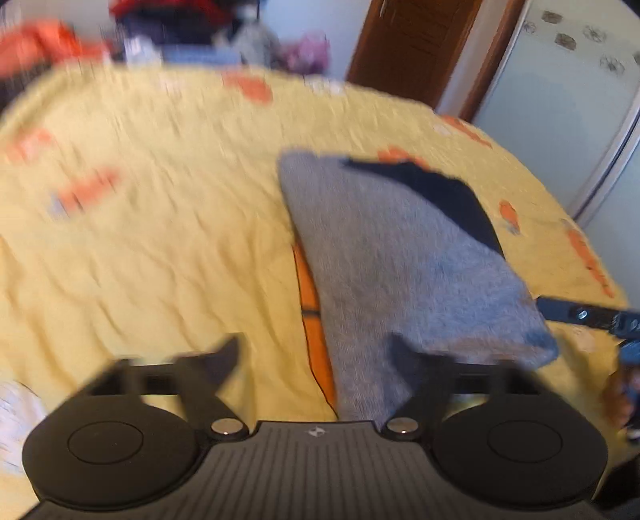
> How far into the scene is the wooden door, counting from the camera? Measure in cm. Answer in JSON.
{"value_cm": 179.2}
> Give the pixel coordinates of the small grey garment. Answer in JSON.
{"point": [392, 256]}
> Camera-to-pixel (75, 369) range? Measure in cm. Answer in JSON.
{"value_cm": 13.2}
